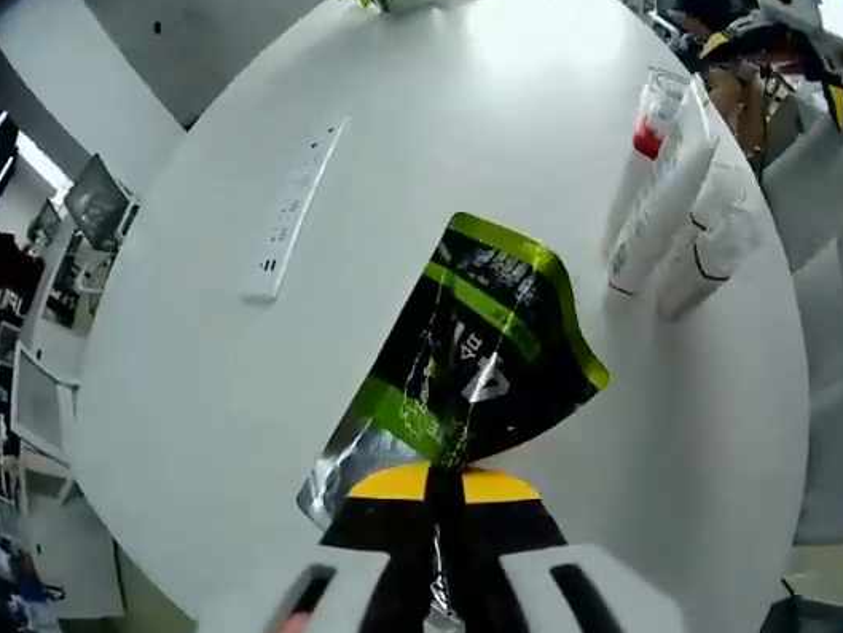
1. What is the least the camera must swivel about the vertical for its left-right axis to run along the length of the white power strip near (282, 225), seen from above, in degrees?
79°.
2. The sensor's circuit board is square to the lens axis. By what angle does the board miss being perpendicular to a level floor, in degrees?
64°.
